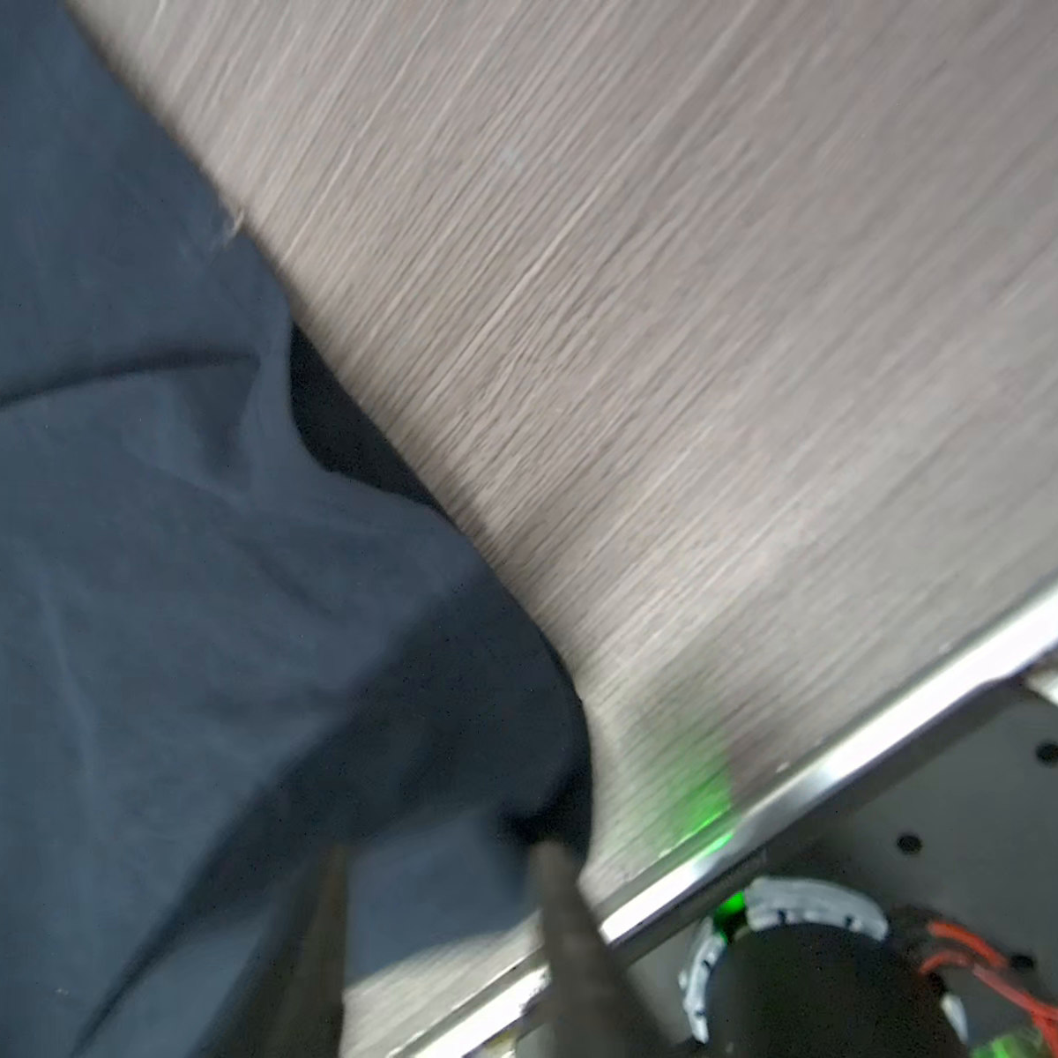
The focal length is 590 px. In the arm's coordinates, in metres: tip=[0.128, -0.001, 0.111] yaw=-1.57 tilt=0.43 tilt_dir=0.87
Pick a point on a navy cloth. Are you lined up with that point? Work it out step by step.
Navy cloth: pixel (8, 548)
Spot straight below the gripper: (557, 634)
Offset right in the image ≈ -0.227 m
Offset up in the image ≈ 0.013 m
Image right, in the arm's axes = (cos(yaw), sin(yaw)) = (cos(-1.57), sin(-1.57)) = (0.001, -1.000)
Image up, in the arm's axes = (-sin(yaw), cos(yaw)) = (1.000, 0.001)
Move = offset right × image right + offset up × image up = -0.227 × (0.001, -1.000) + 0.013 × (1.000, 0.001) = (0.013, 0.227) m
Target = tip + move = (0.128, -0.001) + (0.013, 0.227) = (0.141, 0.226) m
Distance to move = √(0.013² + 0.227²) = 0.227 m
Lined up (within 0.02 m)? 0.227 ≥ 0.02, so no
